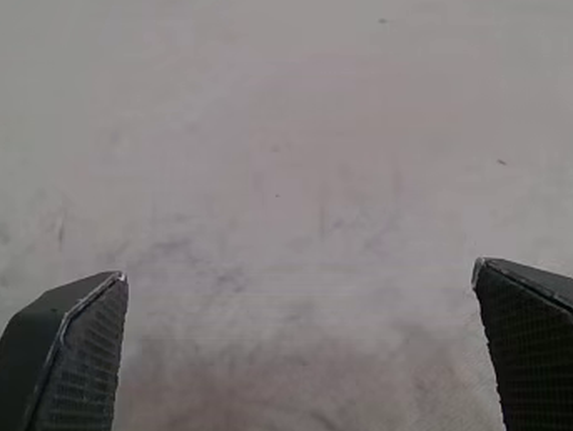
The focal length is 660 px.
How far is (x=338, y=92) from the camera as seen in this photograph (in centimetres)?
22.8

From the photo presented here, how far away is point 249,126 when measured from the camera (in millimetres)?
218

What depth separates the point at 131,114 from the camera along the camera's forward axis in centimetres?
23.1

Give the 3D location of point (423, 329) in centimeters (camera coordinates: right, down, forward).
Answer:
(3.1, 2.6, 15.3)

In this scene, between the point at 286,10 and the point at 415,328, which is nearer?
the point at 415,328

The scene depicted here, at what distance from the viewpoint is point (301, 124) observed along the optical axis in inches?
8.49

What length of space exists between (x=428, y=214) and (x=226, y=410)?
0.077m

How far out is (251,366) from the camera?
149mm

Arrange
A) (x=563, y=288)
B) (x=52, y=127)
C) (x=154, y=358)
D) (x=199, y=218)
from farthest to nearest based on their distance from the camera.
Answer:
(x=52, y=127) → (x=199, y=218) → (x=154, y=358) → (x=563, y=288)

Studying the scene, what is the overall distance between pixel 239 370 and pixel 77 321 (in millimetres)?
75

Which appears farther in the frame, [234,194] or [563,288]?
[234,194]

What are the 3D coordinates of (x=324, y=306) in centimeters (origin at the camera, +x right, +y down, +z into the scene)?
(0.9, 2.2, 16.1)

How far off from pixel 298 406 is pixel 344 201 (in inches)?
2.61

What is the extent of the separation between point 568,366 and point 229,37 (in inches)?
8.41

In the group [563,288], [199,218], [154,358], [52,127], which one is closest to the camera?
[563,288]

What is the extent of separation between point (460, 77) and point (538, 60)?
27 millimetres

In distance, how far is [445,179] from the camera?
19.0 cm

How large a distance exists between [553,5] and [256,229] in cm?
15.1

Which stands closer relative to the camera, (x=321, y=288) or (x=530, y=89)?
(x=321, y=288)

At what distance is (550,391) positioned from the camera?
83 millimetres

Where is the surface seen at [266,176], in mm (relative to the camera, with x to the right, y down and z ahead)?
(-6, -12, 199)

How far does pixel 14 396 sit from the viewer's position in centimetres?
6.5

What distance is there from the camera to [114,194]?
19.8cm
